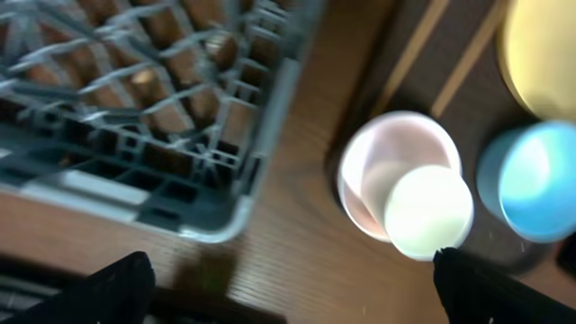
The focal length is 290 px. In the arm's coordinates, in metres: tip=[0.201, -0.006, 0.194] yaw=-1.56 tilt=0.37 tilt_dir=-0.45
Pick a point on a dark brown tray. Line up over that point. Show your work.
Dark brown tray: at (433, 76)
Where the gripper would land: (262, 192)
Offset right in the image ≈ 0.186 m
Offset up in the image ≈ 0.099 m
Image right, in the arm's axes = (cos(yaw), sin(yaw)) = (cos(-1.56), sin(-1.56)) = (0.011, -1.000)
Image up, in the arm's axes = (-sin(yaw), cos(yaw)) = (1.000, 0.011)
Move = offset right × image right + offset up × image up = 0.186 × (0.011, -1.000) + 0.099 × (1.000, 0.011) = (0.101, -0.185) m
New position = tip + move = (0.201, -0.006) + (0.101, -0.185) = (0.302, -0.191) m
Length of the move = √(0.101² + (-0.185)²) = 0.211 m
Lined up to begin with (within 0.02 m)? 0.211 ≥ 0.02, so no
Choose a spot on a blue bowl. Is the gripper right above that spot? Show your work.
Blue bowl: at (526, 165)
Where the gripper would land: (262, 192)
Offset right in the image ≈ 0.312 m
Offset up in the image ≈ 0.003 m
Image right, in the arm's axes = (cos(yaw), sin(yaw)) = (cos(-1.56), sin(-1.56)) = (0.011, -1.000)
Image up, in the arm's axes = (-sin(yaw), cos(yaw)) = (1.000, 0.011)
Move = offset right × image right + offset up × image up = 0.312 × (0.011, -1.000) + 0.003 × (1.000, 0.011) = (0.006, -0.312) m
New position = tip + move = (0.201, -0.006) + (0.006, -0.312) = (0.207, -0.318) m
Length of the move = √(0.006² + (-0.312)²) = 0.312 m
Lined up (within 0.02 m)? 0.312 ≥ 0.02, so no
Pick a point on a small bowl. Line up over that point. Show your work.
Small bowl: at (402, 136)
Where the gripper would land: (262, 192)
Offset right in the image ≈ 0.143 m
Offset up in the image ≈ 0.036 m
Image right, in the arm's axes = (cos(yaw), sin(yaw)) = (cos(-1.56), sin(-1.56)) = (0.011, -1.000)
Image up, in the arm's axes = (-sin(yaw), cos(yaw)) = (1.000, 0.011)
Move = offset right × image right + offset up × image up = 0.143 × (0.011, -1.000) + 0.036 × (1.000, 0.011) = (0.038, -0.143) m
New position = tip + move = (0.201, -0.006) + (0.038, -0.143) = (0.239, -0.149) m
Length of the move = √(0.038² + (-0.143)²) = 0.148 m
Lined up to begin with (within 0.02 m)? 0.148 ≥ 0.02, so no
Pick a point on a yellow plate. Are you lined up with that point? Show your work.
Yellow plate: at (538, 32)
Where the gripper would land: (262, 192)
Offset right in the image ≈ 0.303 m
Offset up in the image ≈ 0.147 m
Image right, in the arm's axes = (cos(yaw), sin(yaw)) = (cos(-1.56), sin(-1.56)) = (0.011, -1.000)
Image up, in the arm's axes = (-sin(yaw), cos(yaw)) = (1.000, 0.011)
Move = offset right × image right + offset up × image up = 0.303 × (0.011, -1.000) + 0.147 × (1.000, 0.011) = (0.150, -0.301) m
New position = tip + move = (0.201, -0.006) + (0.150, -0.301) = (0.351, -0.307) m
Length of the move = √(0.150² + (-0.301)²) = 0.336 m
Lined up (within 0.02 m)? 0.336 ≥ 0.02, so no
